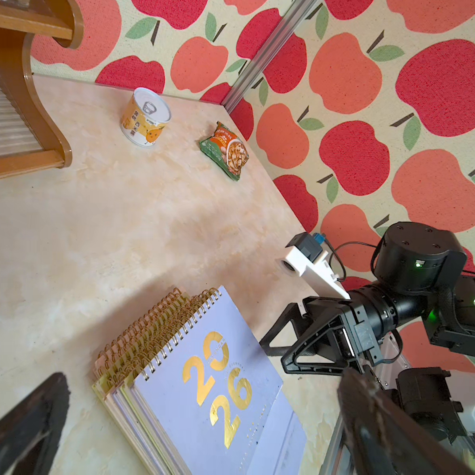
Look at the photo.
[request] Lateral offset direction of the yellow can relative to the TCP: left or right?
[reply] left
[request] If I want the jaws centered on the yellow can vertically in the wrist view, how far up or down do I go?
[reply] 5.0 cm up
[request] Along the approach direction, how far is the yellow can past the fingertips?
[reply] about 42.0 cm
